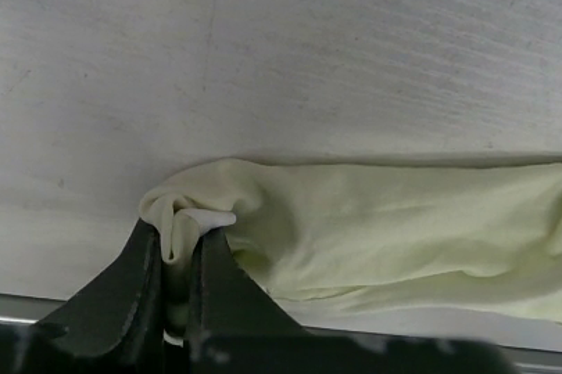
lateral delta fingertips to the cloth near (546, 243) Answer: Right 9.7 centimetres.
